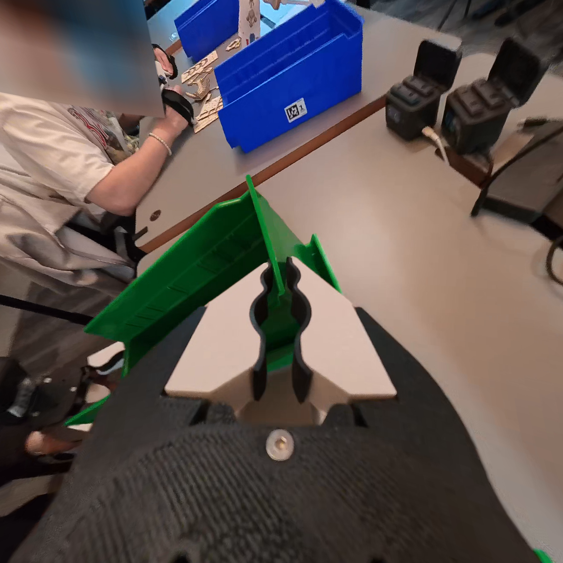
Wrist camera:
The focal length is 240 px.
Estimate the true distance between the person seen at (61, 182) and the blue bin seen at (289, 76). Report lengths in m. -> That's roughly 0.587 m.
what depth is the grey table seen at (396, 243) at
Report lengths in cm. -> That's 31.3 cm.
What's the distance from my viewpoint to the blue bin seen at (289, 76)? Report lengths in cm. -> About 41.6 cm.
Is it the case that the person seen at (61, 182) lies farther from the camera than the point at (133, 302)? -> Yes.
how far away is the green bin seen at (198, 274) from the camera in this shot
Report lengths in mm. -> Roughly 251 mm.
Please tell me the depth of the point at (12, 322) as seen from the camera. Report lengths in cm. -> It's about 227.5 cm away.
